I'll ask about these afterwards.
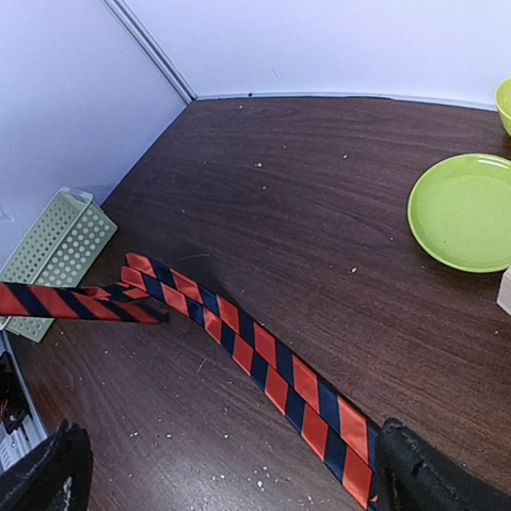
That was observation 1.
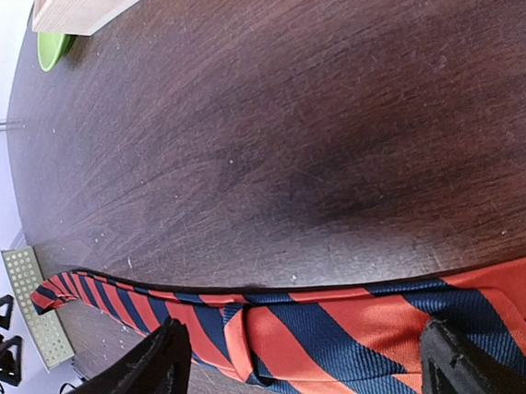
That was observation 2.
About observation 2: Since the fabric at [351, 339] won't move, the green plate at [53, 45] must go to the right in the image to meet it.
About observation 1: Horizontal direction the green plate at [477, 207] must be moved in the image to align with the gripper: left.
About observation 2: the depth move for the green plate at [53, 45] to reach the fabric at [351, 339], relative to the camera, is closer
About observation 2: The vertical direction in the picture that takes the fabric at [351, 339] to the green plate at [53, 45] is up.
